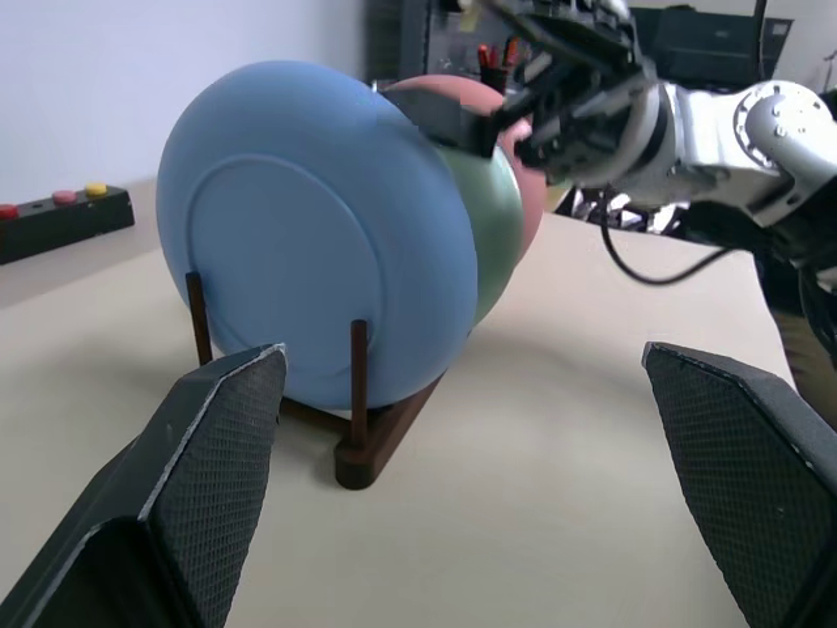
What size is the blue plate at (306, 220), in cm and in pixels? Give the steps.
True size ≈ 16.8 cm
Edge pixels: (213, 85), (422, 386)
Size in the image = √((422 − 213)² + (386 − 85)²) = 366 px
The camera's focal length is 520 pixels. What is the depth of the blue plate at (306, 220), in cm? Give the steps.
Distance = focal length × true size / size in the image = 520 × 16.8 / 366 = 23.9 cm
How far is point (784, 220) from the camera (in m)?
0.30
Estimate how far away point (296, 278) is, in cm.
24.4
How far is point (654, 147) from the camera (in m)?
0.28
